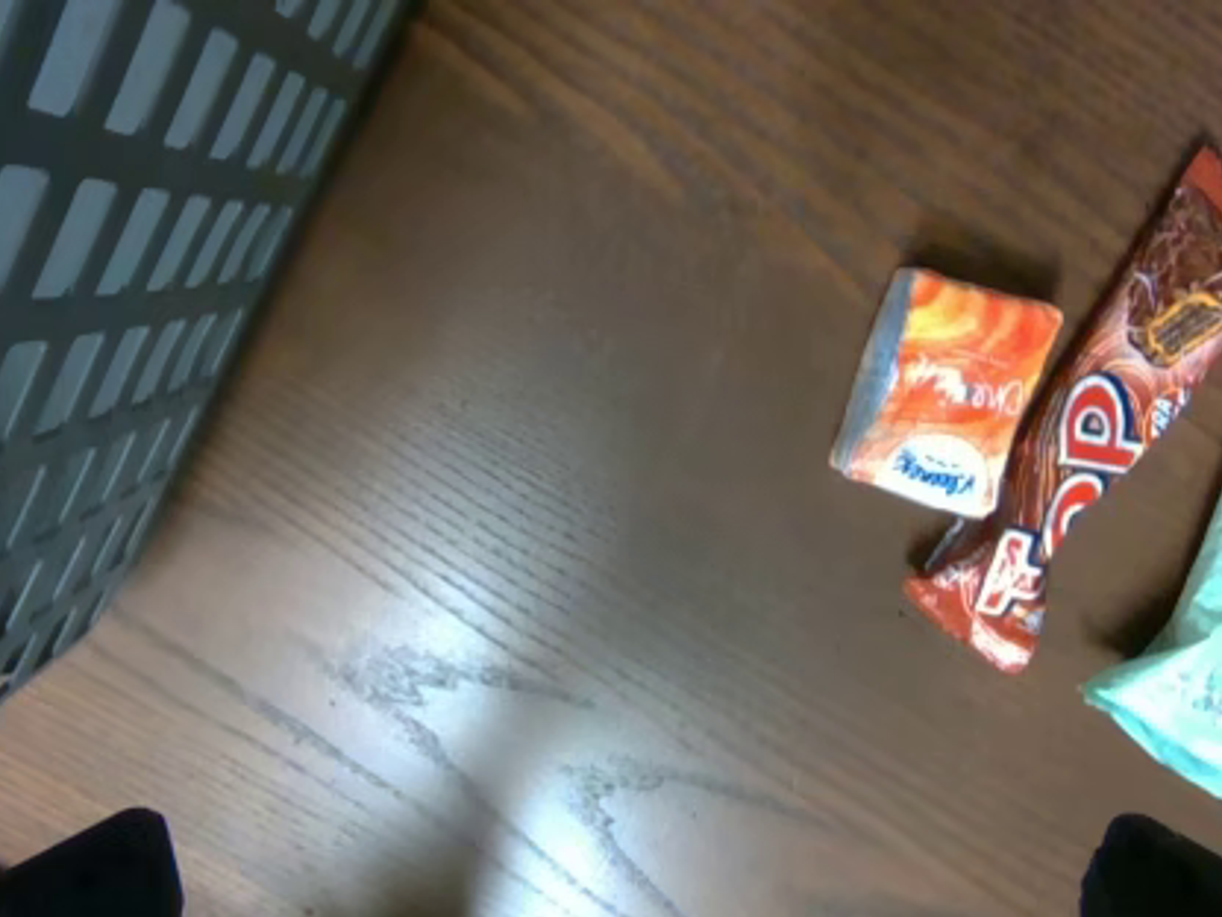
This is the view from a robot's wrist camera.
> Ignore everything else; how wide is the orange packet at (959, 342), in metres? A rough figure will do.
0.06
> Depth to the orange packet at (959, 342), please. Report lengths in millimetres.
309
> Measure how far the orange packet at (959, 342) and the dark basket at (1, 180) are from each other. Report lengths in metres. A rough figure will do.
0.26
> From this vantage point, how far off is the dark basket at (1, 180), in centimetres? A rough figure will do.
16
